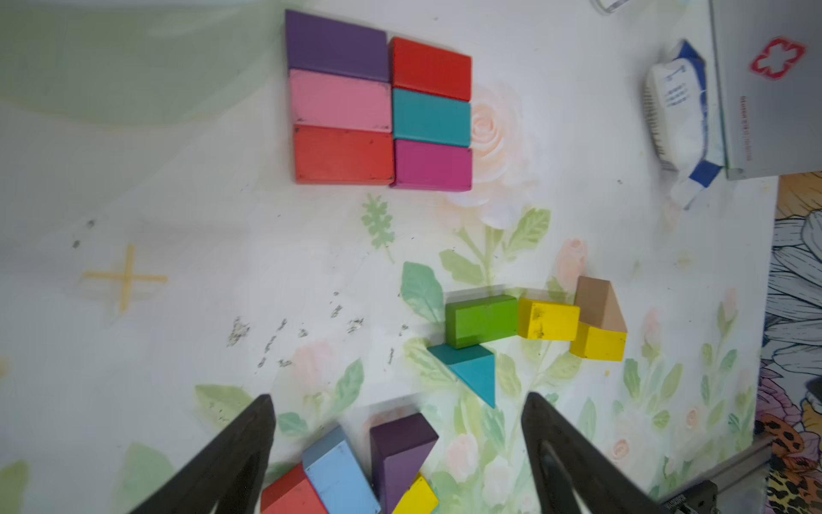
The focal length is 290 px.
Lining up the fingers on the long red block at column 338, row 156 means moving them 4cm to the left and 6cm up.
Lining up the fingers on the red rectangle at column 429, row 70 means moving them 2cm to the right and 10cm up.
Lining up the fingers on the magenta block at column 432, row 166 means moving them 2cm to the right and 5cm up.
Lining up the fingers on the light blue rectangle at column 432, row 118 means moving them 2cm to the right and 7cm up.
The red rectangle at column 429, row 70 lies ahead of the gripper tips, along the gripper axis, by 16cm.
